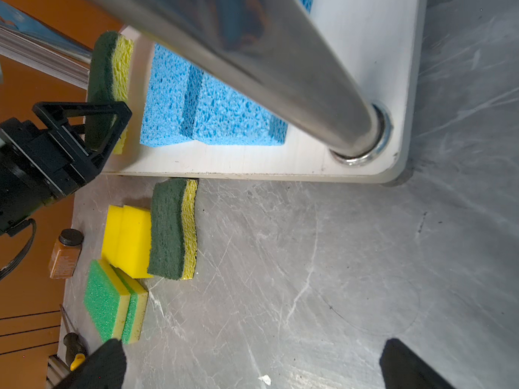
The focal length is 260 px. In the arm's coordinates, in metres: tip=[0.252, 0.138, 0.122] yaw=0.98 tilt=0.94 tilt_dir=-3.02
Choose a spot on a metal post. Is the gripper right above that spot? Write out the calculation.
Metal post: at (245, 31)
Spot straight below the gripper: (359, 309)
Error right in the picture: about 0.033 m, ignoring height (the point only appears left of the landing spot because of the viewpoint)
Error up in the picture: about 0.081 m
Picture right, in the arm's axes = (cos(yaw), sin(yaw)) = (cos(0.98), sin(0.98)) = (0.557, 0.830)
Picture up, in the arm's axes = (-sin(yaw), cos(yaw)) = (-0.830, 0.557)
Move = error right * picture right + error up * picture up = 0.033 * (0.557, 0.830) + 0.081 * (-0.830, 0.557) = (-0.049, 0.073) m
New position = tip + move = (0.252, 0.138) + (-0.049, 0.073) = (0.203, 0.211) m
Length of the move = sqrt((-0.049)^2 + 0.073^2) = 0.088 m
Lined up (within 0.02 m)? 0.088 >= 0.02, so no
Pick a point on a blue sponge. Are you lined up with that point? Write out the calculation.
Blue sponge: at (182, 92)
Spot straight below the gripper: (359, 309)
Error right in the picture: about -0.102 m
Error up in the picture: about 0.159 m
Picture right, in the arm's axes = (cos(yaw), sin(yaw)) = (cos(0.98), sin(0.98)) = (0.557, 0.830)
Picture up, in the arm's axes = (-sin(yaw), cos(yaw)) = (-0.830, 0.557)
Move = error right * picture right + error up * picture up = -0.102 * (0.557, 0.830) + 0.159 * (-0.830, 0.557) = (-0.189, 0.004) m
New position = tip + move = (0.252, 0.138) + (-0.189, 0.004) = (0.063, 0.142) m
Length of the move = sqrt((-0.189)^2 + 0.004^2) = 0.189 m
Lined up (within 0.02 m)? 0.189 >= 0.02, so no
